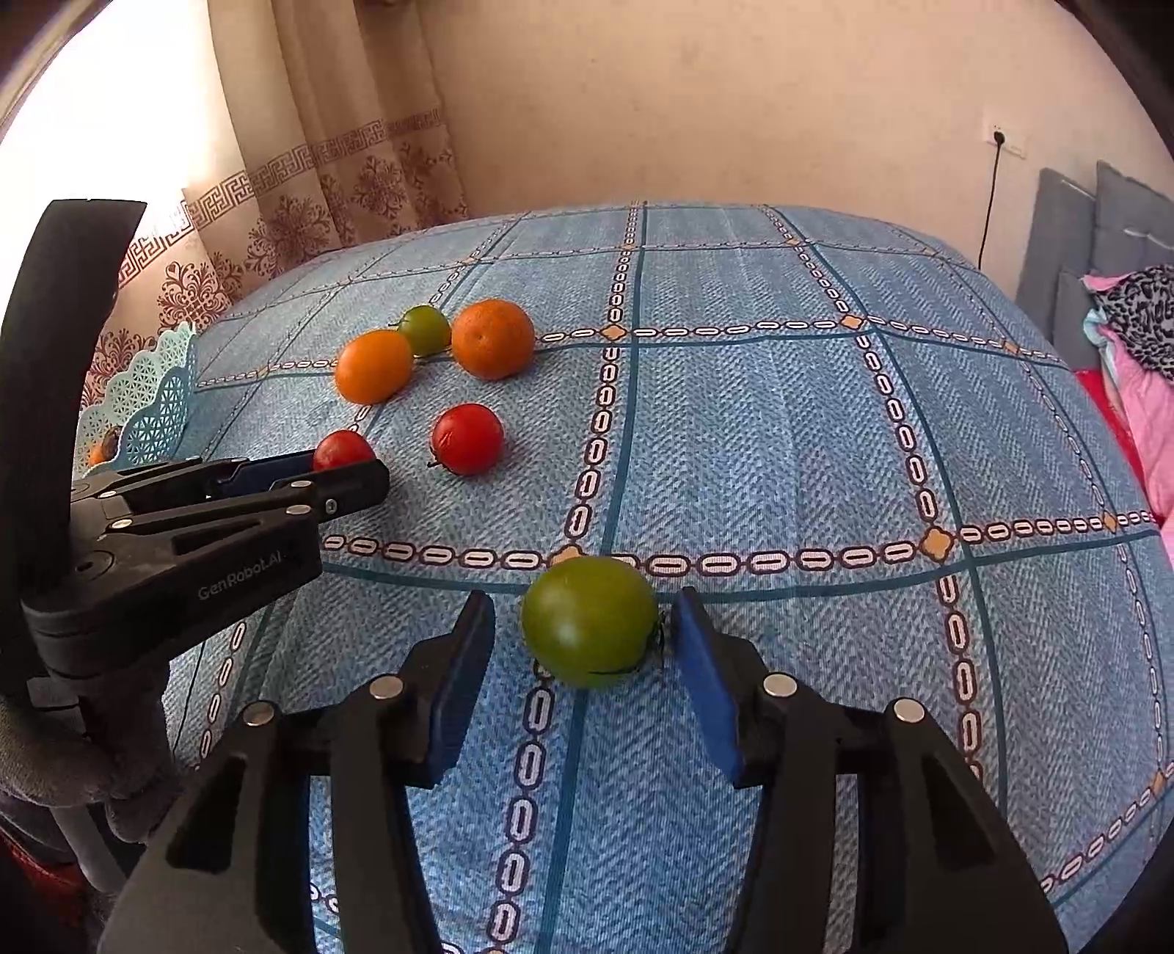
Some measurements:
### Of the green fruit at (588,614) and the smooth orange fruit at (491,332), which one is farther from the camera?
smooth orange fruit

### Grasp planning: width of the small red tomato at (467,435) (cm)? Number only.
2.8

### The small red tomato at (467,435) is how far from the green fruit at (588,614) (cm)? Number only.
8.8

